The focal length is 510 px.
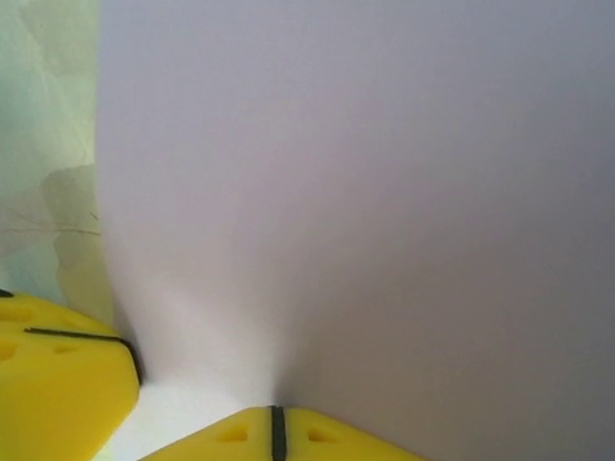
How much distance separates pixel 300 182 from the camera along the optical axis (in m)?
0.072

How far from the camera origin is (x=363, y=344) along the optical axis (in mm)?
76

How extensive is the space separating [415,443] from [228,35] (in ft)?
0.215

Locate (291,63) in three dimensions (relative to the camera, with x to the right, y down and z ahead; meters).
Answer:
(-0.002, -0.021, 0.066)

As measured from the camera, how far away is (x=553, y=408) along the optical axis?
0.207 ft

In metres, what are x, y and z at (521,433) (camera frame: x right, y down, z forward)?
(0.028, 0.026, 0.067)

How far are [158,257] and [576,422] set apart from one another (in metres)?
0.072

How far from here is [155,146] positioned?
0.085 metres

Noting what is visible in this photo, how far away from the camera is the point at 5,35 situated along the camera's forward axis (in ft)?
0.318

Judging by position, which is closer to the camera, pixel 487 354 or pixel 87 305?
pixel 487 354

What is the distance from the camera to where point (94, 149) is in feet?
0.309

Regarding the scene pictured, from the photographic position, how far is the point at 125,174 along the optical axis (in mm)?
92

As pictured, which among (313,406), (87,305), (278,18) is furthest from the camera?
(87,305)

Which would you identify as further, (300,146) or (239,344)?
(239,344)

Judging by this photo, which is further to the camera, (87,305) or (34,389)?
(87,305)

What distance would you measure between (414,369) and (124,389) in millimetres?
69

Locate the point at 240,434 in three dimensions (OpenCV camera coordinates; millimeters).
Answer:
(-11, 33, 79)

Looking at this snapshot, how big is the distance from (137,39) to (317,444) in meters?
0.068

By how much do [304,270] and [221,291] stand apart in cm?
1.9

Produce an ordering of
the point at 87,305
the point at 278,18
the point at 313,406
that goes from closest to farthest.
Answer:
the point at 278,18
the point at 313,406
the point at 87,305

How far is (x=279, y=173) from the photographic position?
73 mm

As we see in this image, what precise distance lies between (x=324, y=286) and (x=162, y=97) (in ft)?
0.129

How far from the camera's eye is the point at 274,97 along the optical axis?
69mm
